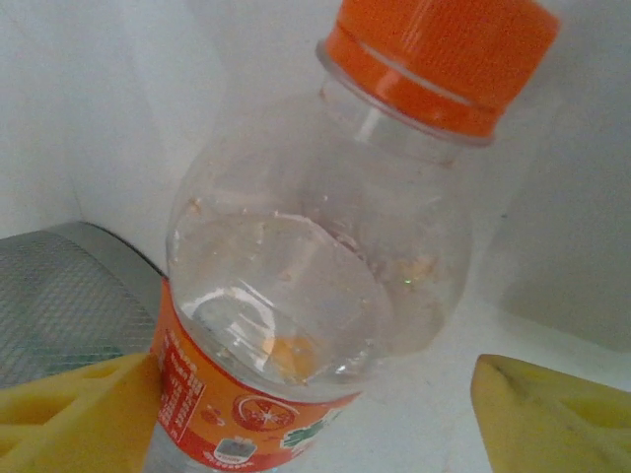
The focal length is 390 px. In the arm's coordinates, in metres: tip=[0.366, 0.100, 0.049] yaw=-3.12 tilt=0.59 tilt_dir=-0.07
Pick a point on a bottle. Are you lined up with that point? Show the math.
Bottle: at (292, 310)
Going straight down, the gripper lands at: (319, 374)
Error right in the picture ≈ 0.002 m
Error up in the picture ≈ 0.026 m
Picture right, in the arm's axes = (cos(yaw), sin(yaw)) = (cos(-3.12), sin(-3.12)) = (-1.000, -0.022)
Picture up, in the arm's axes = (-sin(yaw), cos(yaw)) = (0.022, -1.000)
Move = error right × picture right + error up × picture up = 0.002 × (-1.000, -0.022) + 0.026 × (0.022, -1.000) = (-0.001, -0.026) m
Goal = tip + move = (0.366, 0.100) + (-0.001, -0.026) = (0.365, 0.074) m
Distance to move = √((-0.001)² + (-0.026)²) = 0.026 m
Lined up (within 0.02 m)? 0.026 ≥ 0.02, so no
